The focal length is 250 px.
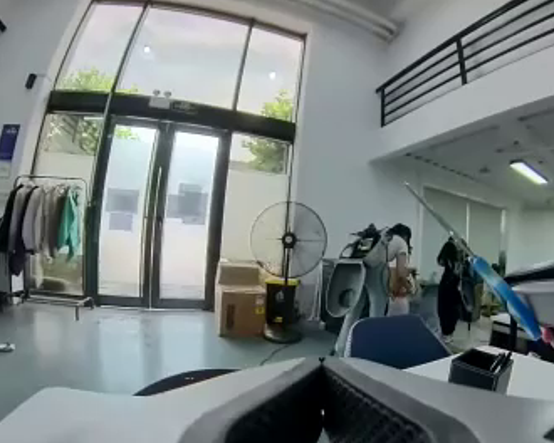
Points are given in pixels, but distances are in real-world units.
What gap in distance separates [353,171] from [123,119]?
3.484 meters

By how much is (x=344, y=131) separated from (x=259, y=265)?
2498 mm

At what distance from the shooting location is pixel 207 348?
231.7 cm

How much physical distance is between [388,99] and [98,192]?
4652 millimetres

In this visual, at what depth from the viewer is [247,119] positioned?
367.2cm

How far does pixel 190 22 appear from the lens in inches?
139.82

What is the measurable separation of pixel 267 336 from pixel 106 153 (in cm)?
315.5

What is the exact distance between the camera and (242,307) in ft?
8.759

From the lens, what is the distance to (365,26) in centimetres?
379.3

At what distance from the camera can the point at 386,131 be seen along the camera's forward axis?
360.6 centimetres

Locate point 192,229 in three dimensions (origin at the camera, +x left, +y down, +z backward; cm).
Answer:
(116.0, 9.8, -345.0)

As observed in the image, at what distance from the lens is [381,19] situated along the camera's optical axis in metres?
3.582

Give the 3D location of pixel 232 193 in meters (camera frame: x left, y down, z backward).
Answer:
(0.633, -0.393, -3.613)

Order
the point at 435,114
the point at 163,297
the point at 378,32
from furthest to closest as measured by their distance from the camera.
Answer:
the point at 378,32
the point at 163,297
the point at 435,114

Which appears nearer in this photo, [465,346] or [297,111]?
[465,346]

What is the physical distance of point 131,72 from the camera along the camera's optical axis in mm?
3281

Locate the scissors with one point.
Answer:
[506, 294]

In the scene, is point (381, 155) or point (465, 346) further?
point (381, 155)
